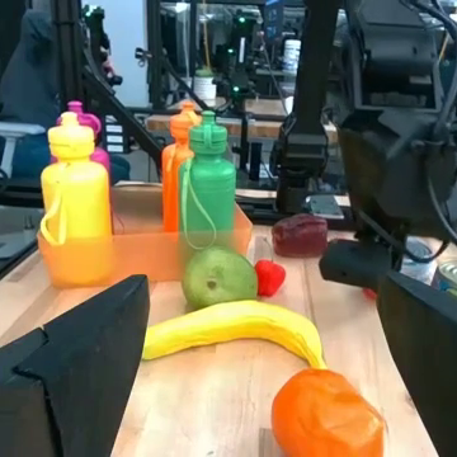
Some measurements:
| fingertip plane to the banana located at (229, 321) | 24 cm |
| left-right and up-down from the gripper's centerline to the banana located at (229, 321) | 2 cm left, 17 cm down |
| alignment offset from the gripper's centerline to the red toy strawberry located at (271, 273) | 3 cm right, 17 cm down |
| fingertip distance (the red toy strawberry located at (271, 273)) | 38 cm |
